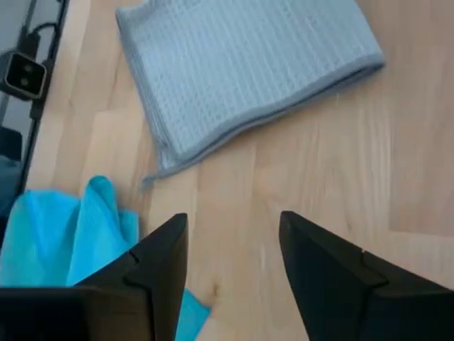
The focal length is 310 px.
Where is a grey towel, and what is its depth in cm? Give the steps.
Pixel: (235, 60)
Edge pixels: (139, 93), (381, 52)
Span in pixels = √((381 − 139)² + (93 − 52)²) = 245 px
Actual span ≈ 21.3 cm
Distance = focal length × actual span ÷ span in pixels = 310 × 21.3 ÷ 245 = 27.0 cm
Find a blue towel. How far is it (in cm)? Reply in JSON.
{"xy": [71, 233], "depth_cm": 28.9}
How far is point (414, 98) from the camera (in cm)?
20.3
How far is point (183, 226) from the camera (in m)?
0.093
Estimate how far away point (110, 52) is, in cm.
34.8
